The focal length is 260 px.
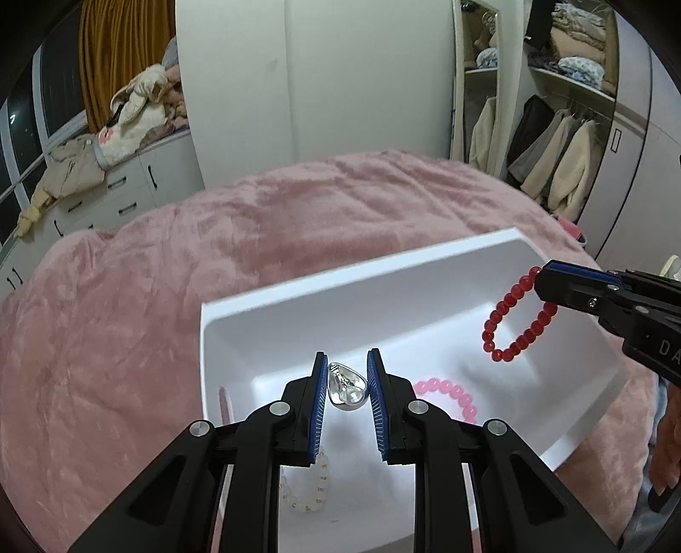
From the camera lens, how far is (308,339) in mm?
207

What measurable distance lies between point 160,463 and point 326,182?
17.92 inches

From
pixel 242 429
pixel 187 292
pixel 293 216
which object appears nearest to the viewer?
pixel 242 429

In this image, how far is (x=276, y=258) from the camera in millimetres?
308

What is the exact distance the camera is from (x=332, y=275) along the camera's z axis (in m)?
0.180

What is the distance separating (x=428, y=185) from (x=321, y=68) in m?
0.770

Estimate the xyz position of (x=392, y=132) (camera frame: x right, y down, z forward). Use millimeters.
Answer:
(233, -759, 1046)

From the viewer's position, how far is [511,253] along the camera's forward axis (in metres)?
0.215

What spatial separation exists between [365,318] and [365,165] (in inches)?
15.16

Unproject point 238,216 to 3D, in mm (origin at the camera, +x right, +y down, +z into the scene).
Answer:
(-165, -121, 377)

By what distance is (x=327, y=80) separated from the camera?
0.774 m

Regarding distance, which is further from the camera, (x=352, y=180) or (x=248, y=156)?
(x=248, y=156)

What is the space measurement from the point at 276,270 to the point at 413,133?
1170 mm

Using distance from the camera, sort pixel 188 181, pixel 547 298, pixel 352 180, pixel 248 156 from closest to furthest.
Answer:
1. pixel 547 298
2. pixel 352 180
3. pixel 248 156
4. pixel 188 181

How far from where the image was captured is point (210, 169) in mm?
837

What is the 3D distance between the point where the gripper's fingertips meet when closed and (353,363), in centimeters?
11.3

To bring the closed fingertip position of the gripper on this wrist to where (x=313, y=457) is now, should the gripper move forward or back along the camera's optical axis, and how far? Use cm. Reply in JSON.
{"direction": "back", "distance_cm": 6.3}

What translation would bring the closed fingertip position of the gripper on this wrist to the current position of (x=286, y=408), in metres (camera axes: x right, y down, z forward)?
(-0.018, 0.003, -0.053)

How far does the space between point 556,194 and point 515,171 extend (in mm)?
331

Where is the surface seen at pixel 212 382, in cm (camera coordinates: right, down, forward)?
(-8.0, 5.5, 14.0)

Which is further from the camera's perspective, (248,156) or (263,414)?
(248,156)

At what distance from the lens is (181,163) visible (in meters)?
0.991

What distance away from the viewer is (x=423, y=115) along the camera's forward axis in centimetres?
101.8

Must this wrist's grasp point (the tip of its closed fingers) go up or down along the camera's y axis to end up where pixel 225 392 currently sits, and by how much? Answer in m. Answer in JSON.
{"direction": "down", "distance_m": 0.033}

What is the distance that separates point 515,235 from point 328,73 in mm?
996

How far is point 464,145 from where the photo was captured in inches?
67.22

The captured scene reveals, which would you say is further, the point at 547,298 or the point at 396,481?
the point at 396,481
